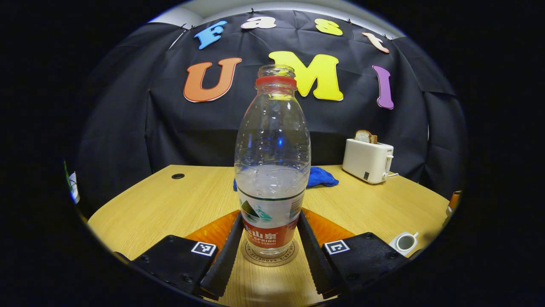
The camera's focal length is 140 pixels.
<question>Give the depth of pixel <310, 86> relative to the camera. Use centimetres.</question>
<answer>Approximately 50.6 cm.</answer>
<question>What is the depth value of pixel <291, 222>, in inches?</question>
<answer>Approximately 4.2 in.</answer>
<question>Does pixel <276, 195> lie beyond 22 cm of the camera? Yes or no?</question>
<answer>No.</answer>
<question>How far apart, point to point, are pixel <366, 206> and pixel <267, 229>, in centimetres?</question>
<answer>Approximately 29.4 cm.</answer>
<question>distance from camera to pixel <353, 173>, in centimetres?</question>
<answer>Approximately 45.1 cm.</answer>
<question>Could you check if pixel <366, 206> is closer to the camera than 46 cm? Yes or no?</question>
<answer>Yes.</answer>
